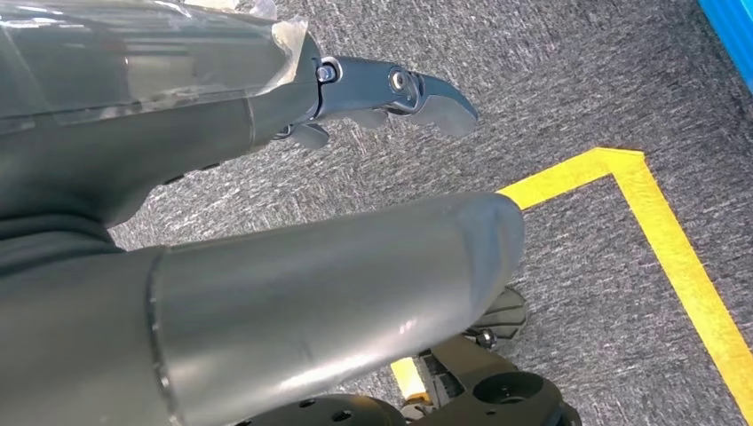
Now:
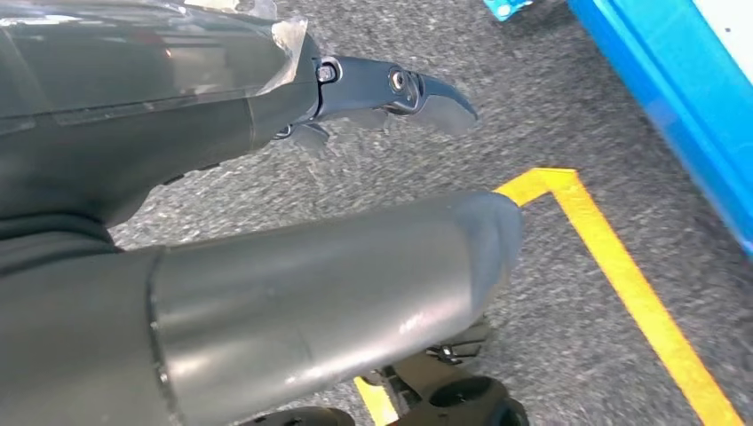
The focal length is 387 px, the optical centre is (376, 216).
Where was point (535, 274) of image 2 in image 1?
[584, 261]
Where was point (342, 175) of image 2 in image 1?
[386, 142]
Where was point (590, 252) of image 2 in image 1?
[648, 243]
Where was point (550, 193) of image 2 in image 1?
[610, 175]
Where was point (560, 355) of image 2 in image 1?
[601, 347]
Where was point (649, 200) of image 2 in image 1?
[727, 191]
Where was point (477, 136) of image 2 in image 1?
[535, 108]
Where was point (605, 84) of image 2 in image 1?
[693, 56]
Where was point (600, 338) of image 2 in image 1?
[648, 334]
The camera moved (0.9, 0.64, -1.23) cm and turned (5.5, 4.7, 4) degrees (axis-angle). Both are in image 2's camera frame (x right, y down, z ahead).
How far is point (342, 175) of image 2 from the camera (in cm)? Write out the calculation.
Match in image 1: (386, 142)
Lens distortion: small
With the camera's turn undone = (386, 142) rotated by (-5.5, -4.7, -4) degrees = (350, 180)
Shift in x = 350 - 342 = 8 px, too small to triangulate
Depth by eye: about 37.5 cm
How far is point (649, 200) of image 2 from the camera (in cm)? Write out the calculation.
Match in image 1: (727, 191)
Lens distortion: small
With the camera's turn undone = (727, 191) rotated by (-5.5, -4.7, -4) degrees = (671, 207)
Shift in x = 671 - 649 = 22 px
Pixels from centre = 671 - 376 = 295 px
Depth = (focal length * move right - pixels from centre * move ahead) / shift = (387 * 0.9 - 295 * (-1.23)) / 22 = (348.3 - (-362.85)) / 22 = 711.15 / 22 = 32.3 cm
